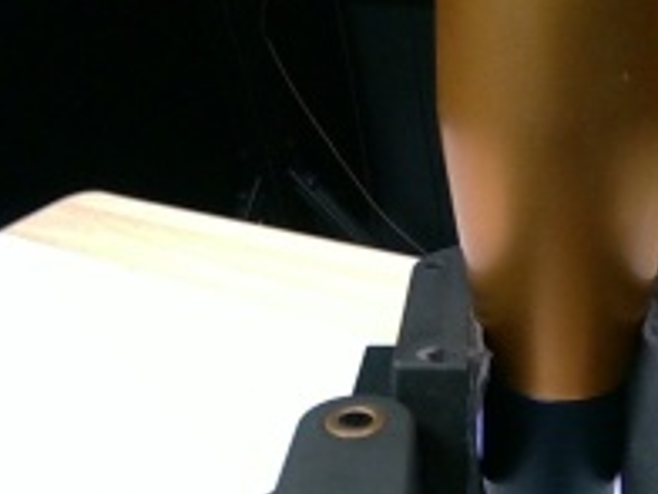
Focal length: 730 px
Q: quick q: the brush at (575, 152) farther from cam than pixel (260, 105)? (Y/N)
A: N.
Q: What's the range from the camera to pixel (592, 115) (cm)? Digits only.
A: 6.3
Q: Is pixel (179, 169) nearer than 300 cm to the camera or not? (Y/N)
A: Y.
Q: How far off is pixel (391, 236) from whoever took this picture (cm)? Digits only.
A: 150.9
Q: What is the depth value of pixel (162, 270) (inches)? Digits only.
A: 19.3
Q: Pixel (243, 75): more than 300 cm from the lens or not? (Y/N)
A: N.
